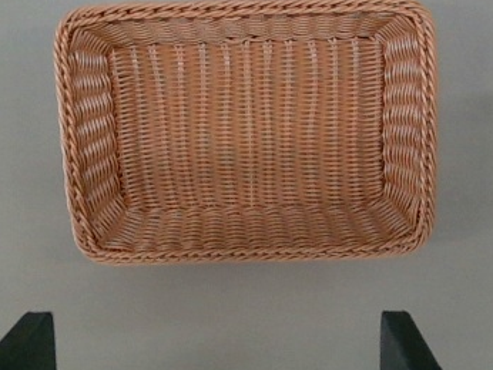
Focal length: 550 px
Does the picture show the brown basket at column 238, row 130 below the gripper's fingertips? No
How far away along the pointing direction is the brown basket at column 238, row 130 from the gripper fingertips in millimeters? 403mm
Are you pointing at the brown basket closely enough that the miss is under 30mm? Yes
